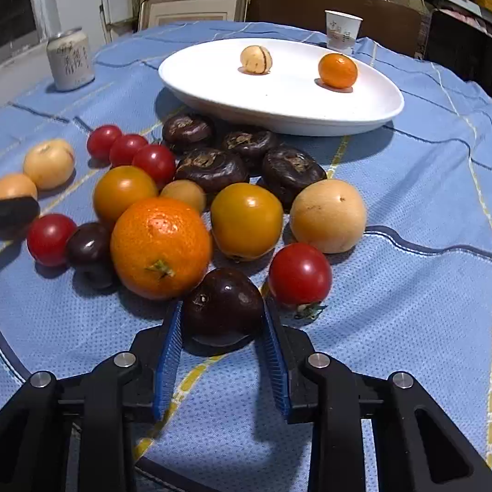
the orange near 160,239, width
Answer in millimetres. 43 millimetres
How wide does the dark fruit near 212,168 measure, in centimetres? 4.6 centimetres
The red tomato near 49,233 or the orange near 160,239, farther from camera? the red tomato
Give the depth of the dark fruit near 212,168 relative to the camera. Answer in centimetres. 16.8 centimetres
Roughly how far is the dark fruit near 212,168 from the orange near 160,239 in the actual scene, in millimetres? 73 millimetres
